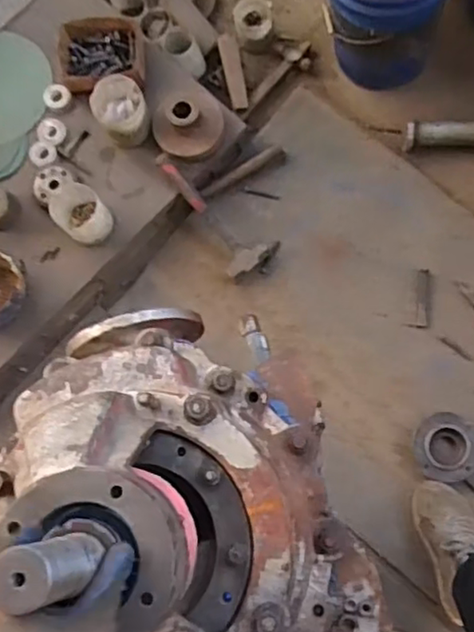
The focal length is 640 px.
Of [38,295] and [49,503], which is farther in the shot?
[38,295]

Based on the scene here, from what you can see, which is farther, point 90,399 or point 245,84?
point 245,84

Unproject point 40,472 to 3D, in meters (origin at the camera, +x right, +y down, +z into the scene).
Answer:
(-0.172, 0.139, 0.575)

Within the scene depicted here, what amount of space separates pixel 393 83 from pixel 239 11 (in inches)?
16.76

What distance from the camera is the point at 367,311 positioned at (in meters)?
1.439

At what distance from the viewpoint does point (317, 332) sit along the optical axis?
144.3 centimetres

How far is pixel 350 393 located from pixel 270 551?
0.792m

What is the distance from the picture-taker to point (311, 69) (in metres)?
1.626

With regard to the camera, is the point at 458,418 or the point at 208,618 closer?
the point at 208,618

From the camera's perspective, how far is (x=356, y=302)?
144.5 centimetres

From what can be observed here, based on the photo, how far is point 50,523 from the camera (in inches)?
21.54

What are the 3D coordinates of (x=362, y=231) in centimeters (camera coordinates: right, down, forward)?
(29.7, -19.6, 148.6)

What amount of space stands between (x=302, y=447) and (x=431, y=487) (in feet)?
2.193

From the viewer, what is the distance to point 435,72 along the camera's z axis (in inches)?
61.67

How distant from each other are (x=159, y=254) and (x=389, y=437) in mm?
693

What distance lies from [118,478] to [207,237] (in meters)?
1.043

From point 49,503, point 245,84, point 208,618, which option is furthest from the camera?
point 245,84

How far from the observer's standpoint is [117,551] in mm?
521

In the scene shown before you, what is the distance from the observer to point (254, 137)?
160.1 cm

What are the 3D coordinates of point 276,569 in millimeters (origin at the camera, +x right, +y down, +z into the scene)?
(40, 256, 623)

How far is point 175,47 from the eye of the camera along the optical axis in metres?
1.626

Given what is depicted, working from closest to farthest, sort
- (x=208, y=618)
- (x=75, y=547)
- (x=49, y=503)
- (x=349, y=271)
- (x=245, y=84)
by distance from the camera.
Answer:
1. (x=75, y=547)
2. (x=49, y=503)
3. (x=208, y=618)
4. (x=349, y=271)
5. (x=245, y=84)

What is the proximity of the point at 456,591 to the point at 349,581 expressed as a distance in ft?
1.753
